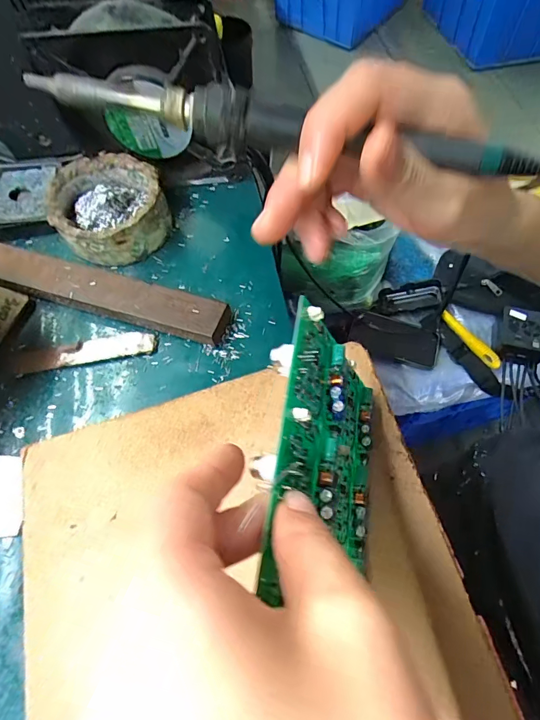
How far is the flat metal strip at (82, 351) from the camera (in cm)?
28.8
